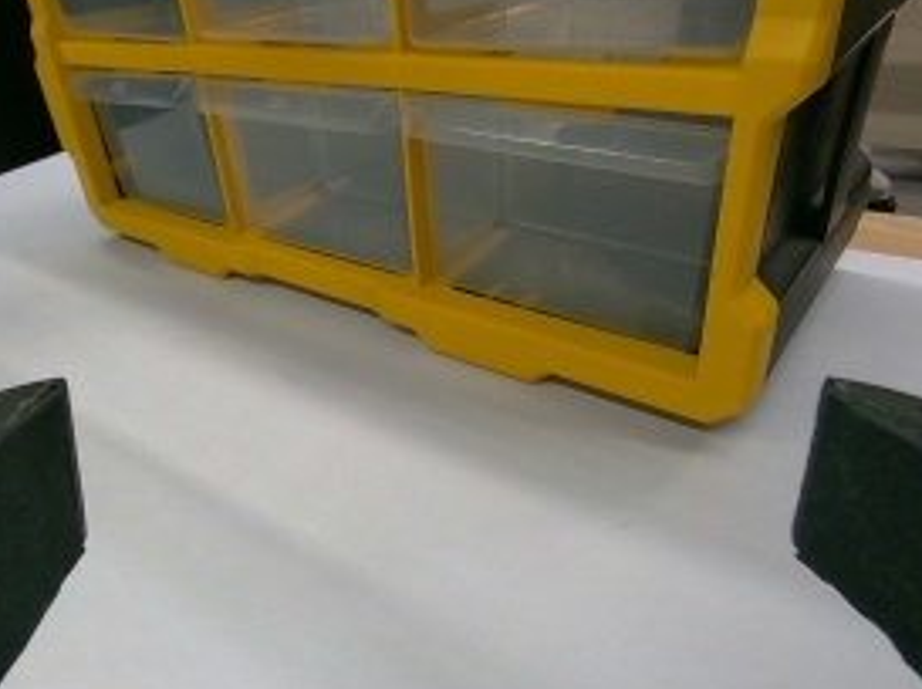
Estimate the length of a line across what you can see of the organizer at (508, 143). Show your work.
Real span ≈ 41.0 cm
Opposite edges: (86, 185), (866, 185)
Span in pixels = 866 - 86 = 780 px
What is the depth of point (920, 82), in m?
0.921
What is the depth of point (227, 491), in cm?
25.7
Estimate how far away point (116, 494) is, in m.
0.264
